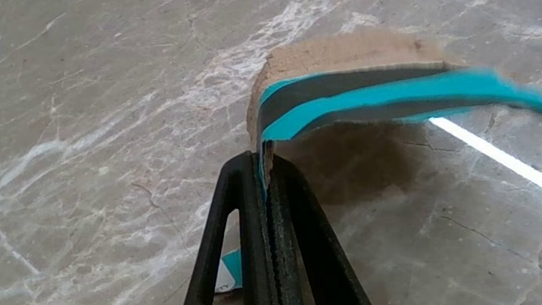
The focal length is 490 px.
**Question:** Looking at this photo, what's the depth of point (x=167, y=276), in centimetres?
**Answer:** 13.2

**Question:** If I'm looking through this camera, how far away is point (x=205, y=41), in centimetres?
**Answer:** 19.6

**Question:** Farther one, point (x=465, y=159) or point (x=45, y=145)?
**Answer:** point (x=45, y=145)

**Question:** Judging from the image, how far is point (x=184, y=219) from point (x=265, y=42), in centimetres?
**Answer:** 8.0

